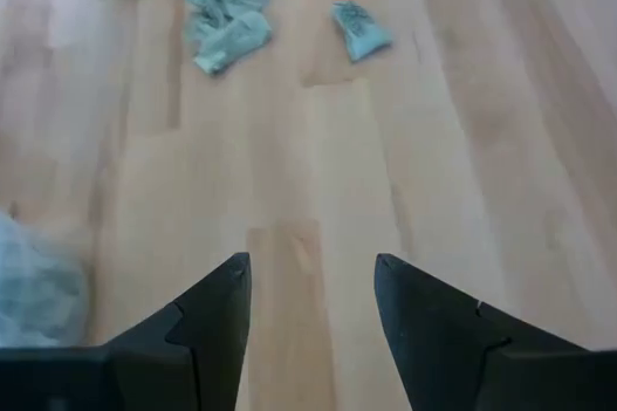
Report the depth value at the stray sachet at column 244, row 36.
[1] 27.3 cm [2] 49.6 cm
[1]
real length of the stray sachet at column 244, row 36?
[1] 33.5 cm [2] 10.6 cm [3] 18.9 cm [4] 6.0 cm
[4]
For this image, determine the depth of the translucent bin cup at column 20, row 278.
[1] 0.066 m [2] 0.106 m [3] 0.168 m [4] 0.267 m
[3]
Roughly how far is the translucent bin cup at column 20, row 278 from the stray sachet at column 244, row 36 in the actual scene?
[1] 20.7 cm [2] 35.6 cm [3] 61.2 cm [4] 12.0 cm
[1]
